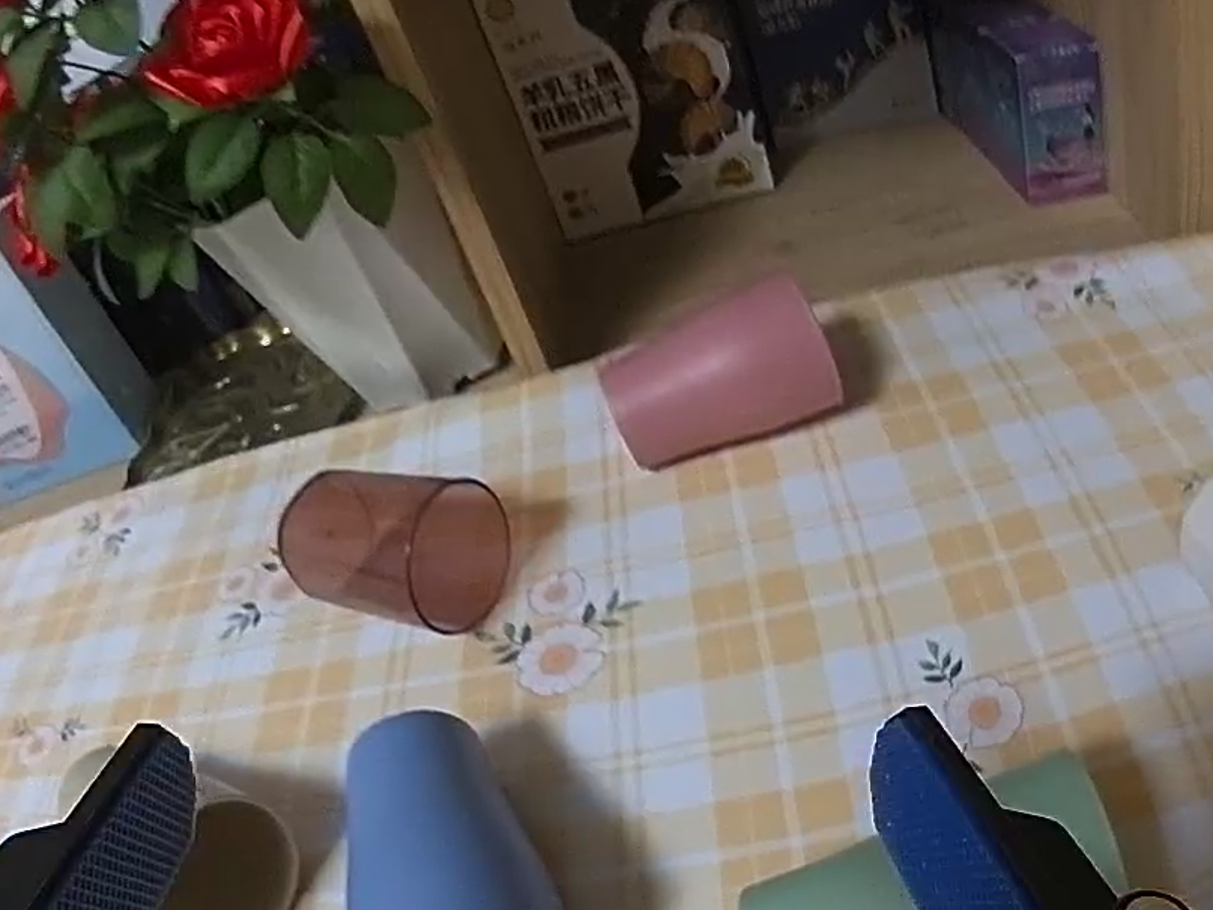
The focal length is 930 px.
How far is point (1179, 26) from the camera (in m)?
0.37
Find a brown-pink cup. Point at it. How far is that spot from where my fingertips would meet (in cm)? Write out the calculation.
Where the fingertips would meet: at (531, 747), depth ≈ 12.9 cm
Brown-pink cup: at (735, 370), depth ≈ 41.8 cm
Ahead = object depth − fingertip depth = 41.8 − 12.9 = 28.9 cm
Right of the fingertips ≈ 9.7 cm
Down from the fingertips ≈ -9.2 cm
Total distance = √(ahead² + right² + down²) = √(28.9² + 9.7² + (-9.2)²) = 31.8 cm
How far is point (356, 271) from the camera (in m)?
0.52
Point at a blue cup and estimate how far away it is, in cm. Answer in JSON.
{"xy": [477, 886], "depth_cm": 25.7}
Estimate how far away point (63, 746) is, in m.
0.46
